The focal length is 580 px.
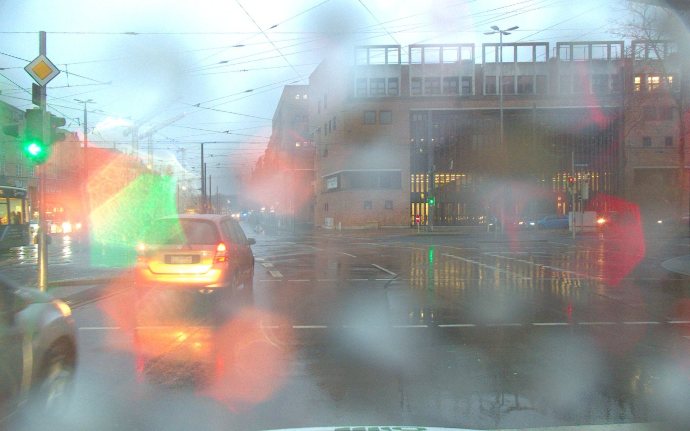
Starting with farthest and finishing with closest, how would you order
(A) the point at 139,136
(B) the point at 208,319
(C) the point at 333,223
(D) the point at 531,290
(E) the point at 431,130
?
(C) the point at 333,223 > (E) the point at 431,130 > (D) the point at 531,290 > (A) the point at 139,136 > (B) the point at 208,319

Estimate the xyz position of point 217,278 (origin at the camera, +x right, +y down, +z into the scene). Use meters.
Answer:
(-2.14, 1.02, 9.33)

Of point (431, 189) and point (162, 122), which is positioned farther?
point (431, 189)

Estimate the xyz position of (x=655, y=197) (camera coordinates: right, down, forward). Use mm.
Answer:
(34403, -1599, 65474)

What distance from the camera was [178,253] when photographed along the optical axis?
30.5ft

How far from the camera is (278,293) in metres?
9.67

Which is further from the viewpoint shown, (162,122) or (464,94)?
(464,94)

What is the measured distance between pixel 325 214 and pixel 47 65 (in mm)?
66917

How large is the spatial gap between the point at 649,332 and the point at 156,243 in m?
7.35

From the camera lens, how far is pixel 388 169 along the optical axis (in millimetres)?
66658

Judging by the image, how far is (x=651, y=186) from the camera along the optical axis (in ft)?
215

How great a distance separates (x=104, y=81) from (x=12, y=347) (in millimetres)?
8091

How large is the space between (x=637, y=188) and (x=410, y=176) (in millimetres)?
25600

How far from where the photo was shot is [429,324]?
825 cm

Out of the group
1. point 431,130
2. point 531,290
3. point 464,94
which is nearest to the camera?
point 531,290

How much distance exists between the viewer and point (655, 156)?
215ft

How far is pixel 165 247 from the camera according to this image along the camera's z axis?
927 cm

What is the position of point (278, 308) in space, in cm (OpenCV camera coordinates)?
(-118, 150, 949)

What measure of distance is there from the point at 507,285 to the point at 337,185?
3245cm

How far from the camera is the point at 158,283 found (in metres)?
9.20

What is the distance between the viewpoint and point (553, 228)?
44855 mm

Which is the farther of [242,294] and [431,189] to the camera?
[431,189]

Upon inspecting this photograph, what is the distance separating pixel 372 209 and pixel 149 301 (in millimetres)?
57938
